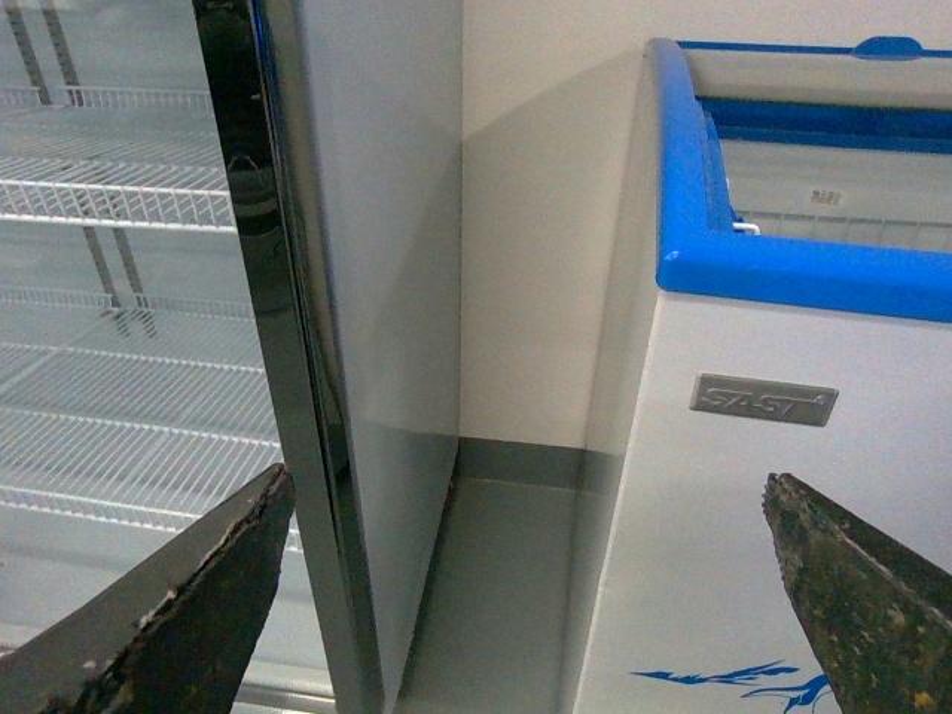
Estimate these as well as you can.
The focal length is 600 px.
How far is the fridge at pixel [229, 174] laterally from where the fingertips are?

left: 13.7 centimeters

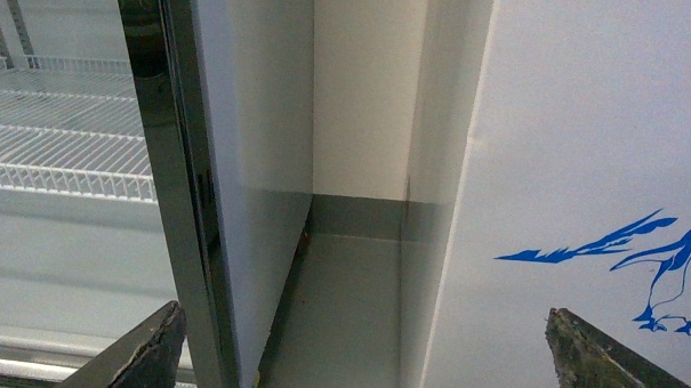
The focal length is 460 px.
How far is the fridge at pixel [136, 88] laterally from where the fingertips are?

left: 14.0 centimeters

